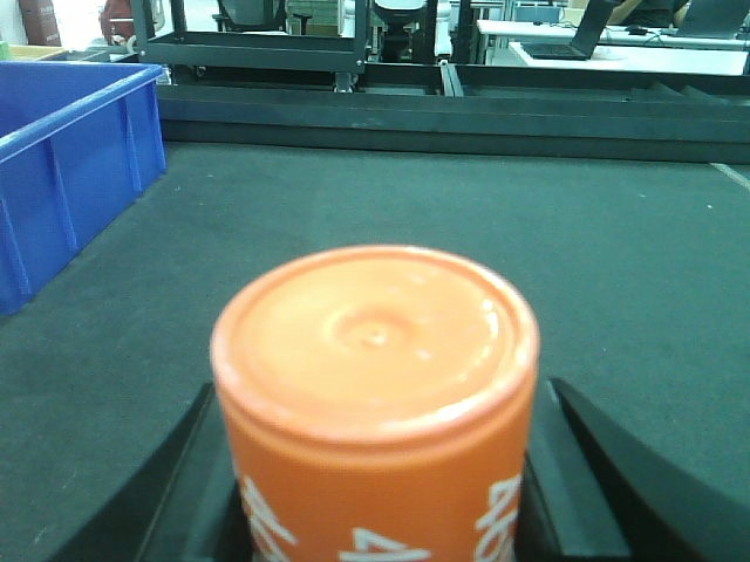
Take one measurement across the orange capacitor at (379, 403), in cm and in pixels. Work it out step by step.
Actual span ≈ 4.1 cm
Edge pixels: (220, 403), (532, 403)
Apparent span = 532 - 220 = 312 px
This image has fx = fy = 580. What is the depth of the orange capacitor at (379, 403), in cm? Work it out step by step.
Distance from the camera = focal length · actual span / apparent span = 580 · 4.1 / 312 = 7.6 cm
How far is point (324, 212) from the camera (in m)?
0.851
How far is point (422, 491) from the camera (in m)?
0.072
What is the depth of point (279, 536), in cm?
7.9
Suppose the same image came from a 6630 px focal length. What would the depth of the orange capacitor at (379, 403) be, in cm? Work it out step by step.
Distance from the camera = focal length · actual span / apparent span = 6630 · 4.1 / 312 = 87.1 cm
